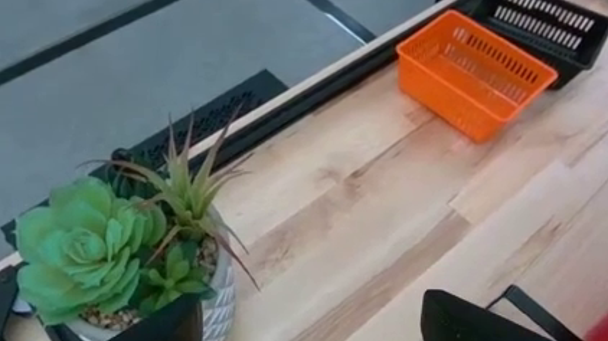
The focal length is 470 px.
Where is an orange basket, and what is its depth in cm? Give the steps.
Position in the image: (471, 76)
Opposite edges: (414, 35), (521, 110)
Size in the image = sqrt((521 - 414)**2 + (110 - 35)**2) = 131 px
Physical size ~ 15.4 cm
Depth = focal length * physical size / size in the image = 470 * 15.4 / 131 = 55.3 cm
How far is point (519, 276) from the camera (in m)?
0.461
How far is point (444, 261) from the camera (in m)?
0.468
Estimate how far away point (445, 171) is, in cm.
52.2
